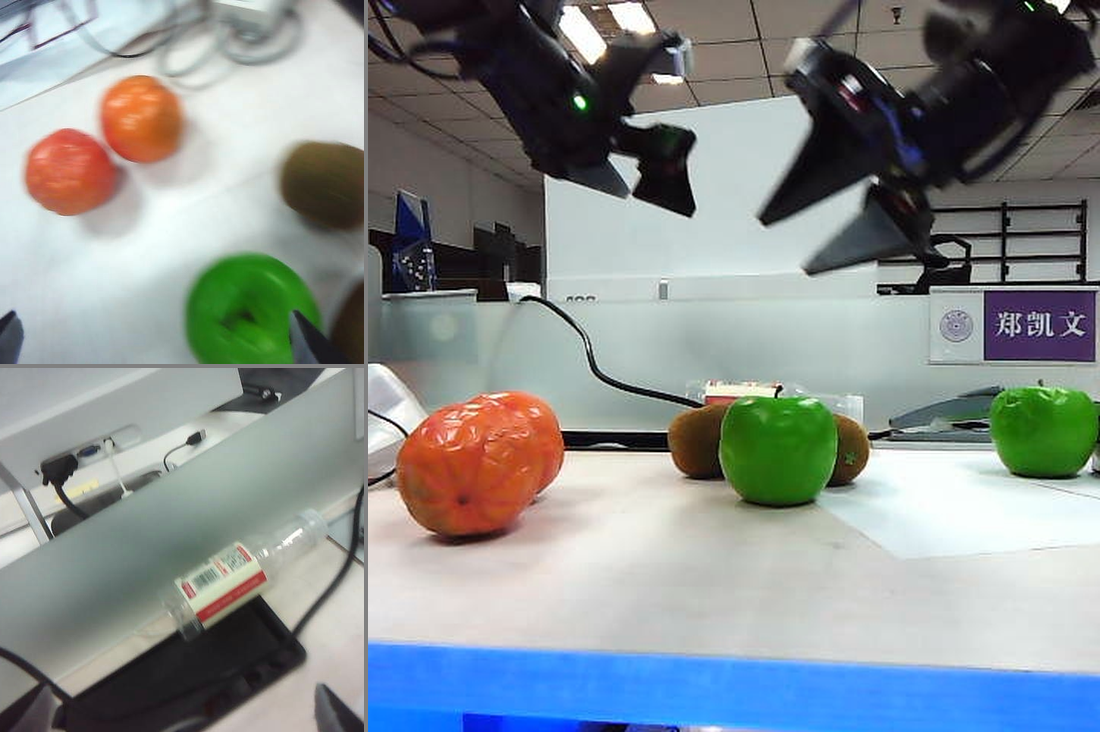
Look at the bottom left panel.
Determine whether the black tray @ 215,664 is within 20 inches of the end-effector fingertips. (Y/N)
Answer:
Y
